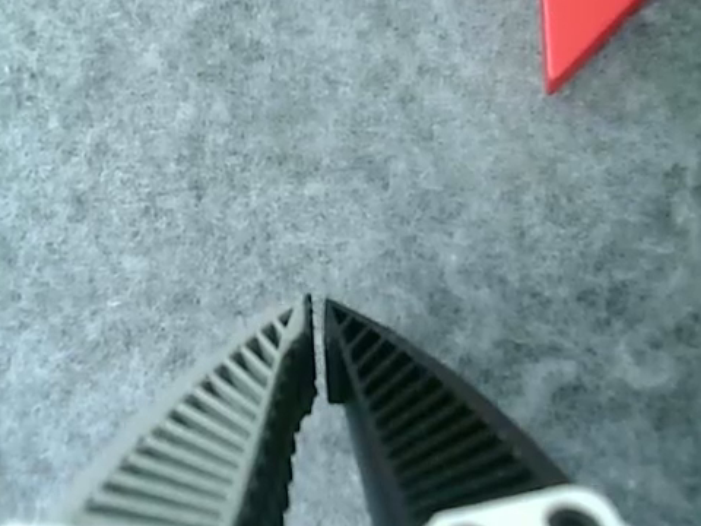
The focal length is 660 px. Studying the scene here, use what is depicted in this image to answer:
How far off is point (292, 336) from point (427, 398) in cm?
2.6

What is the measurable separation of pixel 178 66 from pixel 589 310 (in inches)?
4.29

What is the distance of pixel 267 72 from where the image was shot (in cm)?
15.4

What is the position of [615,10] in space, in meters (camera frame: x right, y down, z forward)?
(0.055, -0.053, 0.135)

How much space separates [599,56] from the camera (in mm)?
141

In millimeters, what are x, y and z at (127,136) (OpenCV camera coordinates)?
(-53, -30, 158)

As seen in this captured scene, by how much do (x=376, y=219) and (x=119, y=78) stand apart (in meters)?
0.072

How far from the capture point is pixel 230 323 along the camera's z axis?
15.0 cm

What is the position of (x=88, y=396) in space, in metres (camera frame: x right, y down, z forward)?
(-0.059, 0.030, 0.154)

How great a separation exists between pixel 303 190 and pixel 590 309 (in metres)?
0.067

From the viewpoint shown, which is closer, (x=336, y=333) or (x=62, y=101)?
(x=336, y=333)

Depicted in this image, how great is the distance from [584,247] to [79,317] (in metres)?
0.114

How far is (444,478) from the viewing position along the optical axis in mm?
85

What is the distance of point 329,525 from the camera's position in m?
0.145

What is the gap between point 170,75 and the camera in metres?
0.158

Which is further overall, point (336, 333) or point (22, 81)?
point (22, 81)

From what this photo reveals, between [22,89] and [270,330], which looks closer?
[270,330]

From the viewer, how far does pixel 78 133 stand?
6.33 inches

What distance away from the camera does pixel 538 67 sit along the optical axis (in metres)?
0.143

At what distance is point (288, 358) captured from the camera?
0.110 meters
